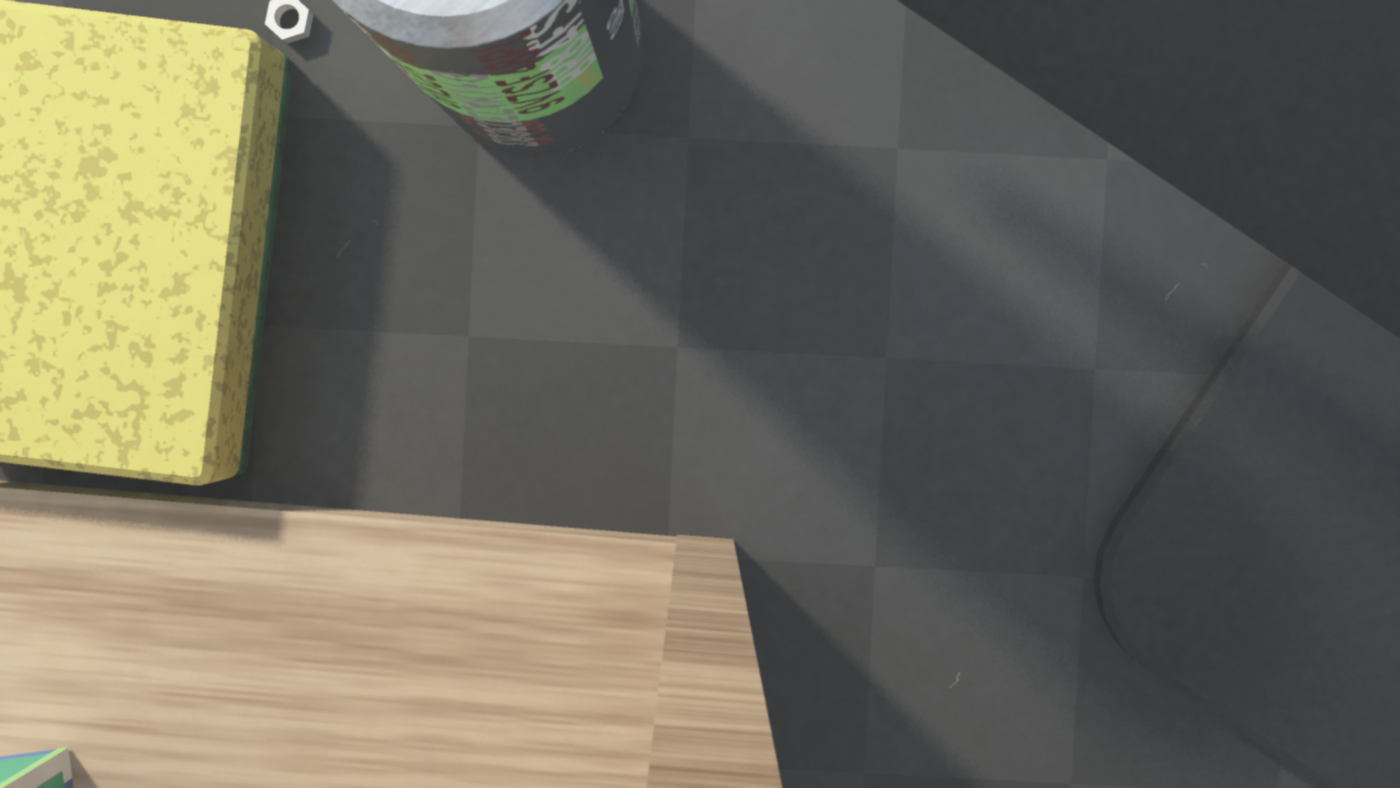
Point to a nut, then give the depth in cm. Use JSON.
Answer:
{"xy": [298, 29], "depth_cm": 35.9}

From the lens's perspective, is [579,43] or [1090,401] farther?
[1090,401]

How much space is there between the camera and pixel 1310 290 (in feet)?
1.169

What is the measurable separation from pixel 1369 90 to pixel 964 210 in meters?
0.172

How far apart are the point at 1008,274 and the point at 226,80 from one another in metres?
0.192

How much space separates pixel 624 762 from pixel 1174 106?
201mm

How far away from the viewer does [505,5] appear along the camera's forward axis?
232mm

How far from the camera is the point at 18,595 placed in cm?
35.3

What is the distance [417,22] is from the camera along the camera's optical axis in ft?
0.762

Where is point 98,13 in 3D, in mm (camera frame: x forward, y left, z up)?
(337, 138, 87)

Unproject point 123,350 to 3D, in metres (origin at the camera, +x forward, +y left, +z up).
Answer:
(0.337, 0.132, 0.010)

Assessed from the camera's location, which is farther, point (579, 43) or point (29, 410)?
point (29, 410)

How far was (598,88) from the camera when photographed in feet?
1.027

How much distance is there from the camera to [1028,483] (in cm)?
36.7

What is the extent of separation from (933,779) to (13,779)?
216 mm

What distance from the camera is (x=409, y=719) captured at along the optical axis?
1.162 feet

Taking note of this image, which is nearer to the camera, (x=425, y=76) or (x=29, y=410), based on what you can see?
(x=425, y=76)

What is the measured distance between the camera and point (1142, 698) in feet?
1.209
